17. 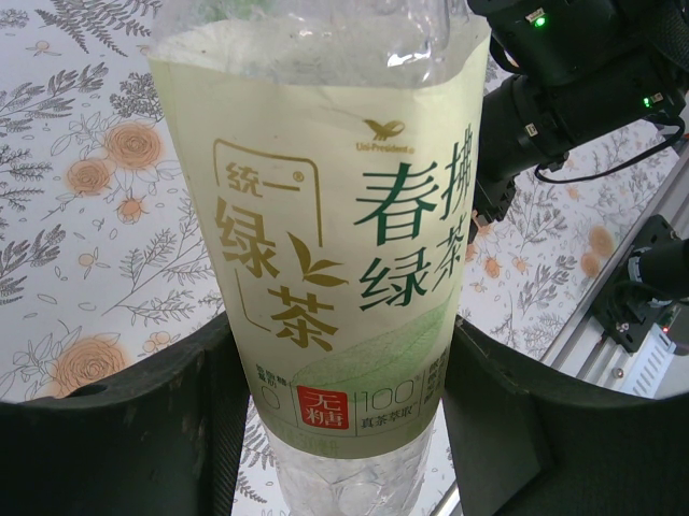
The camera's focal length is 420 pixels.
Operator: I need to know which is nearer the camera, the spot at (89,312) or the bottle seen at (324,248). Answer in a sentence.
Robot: That's the bottle seen at (324,248).
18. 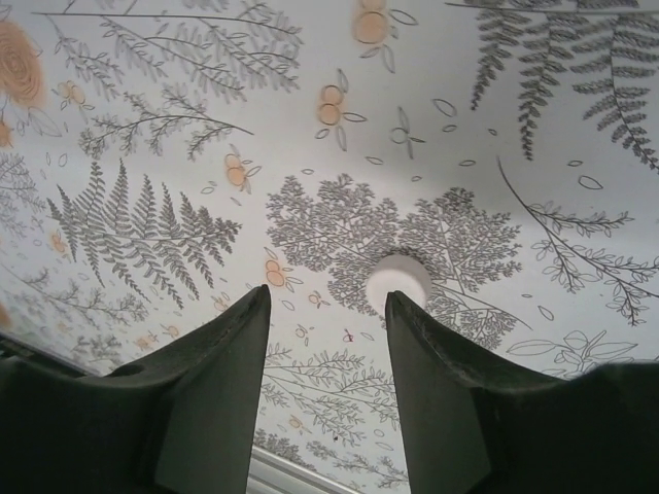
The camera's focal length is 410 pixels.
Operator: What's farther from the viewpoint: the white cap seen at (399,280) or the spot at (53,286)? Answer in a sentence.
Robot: The spot at (53,286) is further.
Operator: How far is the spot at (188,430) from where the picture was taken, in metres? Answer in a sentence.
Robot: It's about 0.07 metres away.
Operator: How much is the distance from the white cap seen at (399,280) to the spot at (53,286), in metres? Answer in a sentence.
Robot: They're about 0.29 metres apart.
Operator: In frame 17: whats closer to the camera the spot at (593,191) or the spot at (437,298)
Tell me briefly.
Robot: The spot at (437,298), by the look of it.
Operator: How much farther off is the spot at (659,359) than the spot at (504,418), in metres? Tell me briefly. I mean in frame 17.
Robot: Close to 0.40 metres.
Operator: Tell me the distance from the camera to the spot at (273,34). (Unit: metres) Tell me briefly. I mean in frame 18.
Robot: 0.17 metres, roughly.
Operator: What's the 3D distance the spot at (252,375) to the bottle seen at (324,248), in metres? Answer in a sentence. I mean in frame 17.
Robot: The distance is about 0.05 metres.
